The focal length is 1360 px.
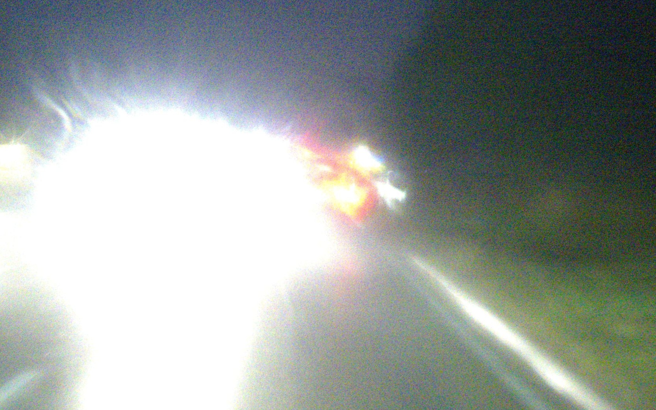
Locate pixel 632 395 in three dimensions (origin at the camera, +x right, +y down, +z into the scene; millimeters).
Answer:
(1832, 1138, 8209)

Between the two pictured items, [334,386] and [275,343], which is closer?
[334,386]

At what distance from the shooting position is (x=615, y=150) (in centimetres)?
2924

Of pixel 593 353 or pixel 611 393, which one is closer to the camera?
pixel 611 393

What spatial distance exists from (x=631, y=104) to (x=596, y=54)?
1.60 metres

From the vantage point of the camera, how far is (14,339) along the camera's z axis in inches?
474

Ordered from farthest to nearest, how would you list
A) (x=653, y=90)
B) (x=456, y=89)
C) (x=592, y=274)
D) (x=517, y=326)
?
(x=456, y=89) > (x=653, y=90) > (x=592, y=274) > (x=517, y=326)

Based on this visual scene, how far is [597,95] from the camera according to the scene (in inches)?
1146

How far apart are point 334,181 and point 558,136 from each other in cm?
572

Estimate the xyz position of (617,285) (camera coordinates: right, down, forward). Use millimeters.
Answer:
(2898, 802, 13651)

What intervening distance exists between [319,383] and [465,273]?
24.6 ft

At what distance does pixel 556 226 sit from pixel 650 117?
4367mm

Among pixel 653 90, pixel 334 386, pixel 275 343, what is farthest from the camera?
pixel 653 90

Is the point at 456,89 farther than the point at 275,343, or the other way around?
the point at 456,89

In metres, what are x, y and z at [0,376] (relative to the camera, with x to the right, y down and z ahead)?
(-2.32, 1.21, 9.63)

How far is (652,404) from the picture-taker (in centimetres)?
776

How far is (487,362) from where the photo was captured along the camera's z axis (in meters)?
10.2

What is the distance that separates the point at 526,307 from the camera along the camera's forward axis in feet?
40.9

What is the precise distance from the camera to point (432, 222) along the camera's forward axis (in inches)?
1127

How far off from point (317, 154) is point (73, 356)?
16957 millimetres

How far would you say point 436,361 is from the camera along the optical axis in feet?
33.9

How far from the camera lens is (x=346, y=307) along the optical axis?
14.8 metres

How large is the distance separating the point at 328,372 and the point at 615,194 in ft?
62.7
